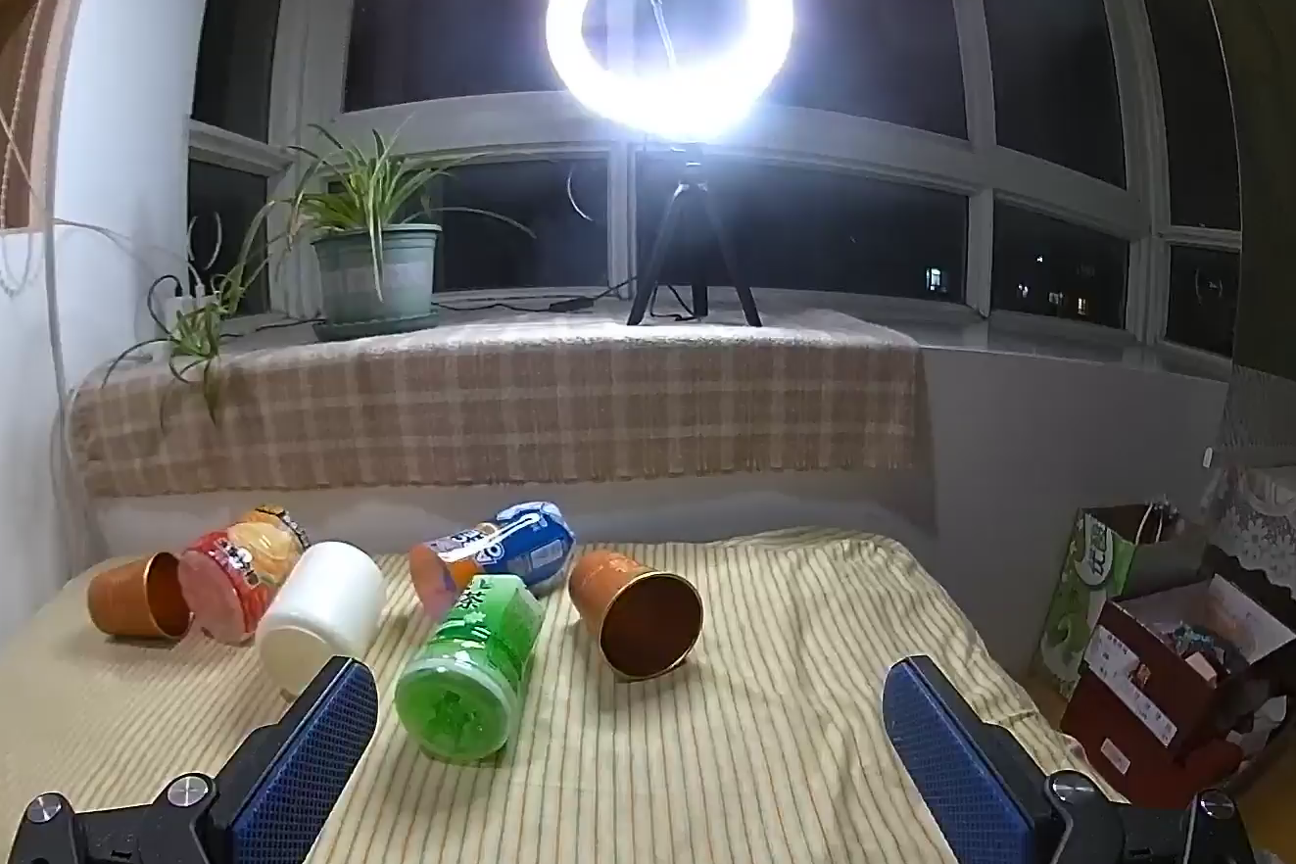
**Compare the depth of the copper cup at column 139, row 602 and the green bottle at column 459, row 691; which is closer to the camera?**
green bottle

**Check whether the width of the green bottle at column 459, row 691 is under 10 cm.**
yes

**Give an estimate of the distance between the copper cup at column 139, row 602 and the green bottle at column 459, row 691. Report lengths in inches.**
11.4

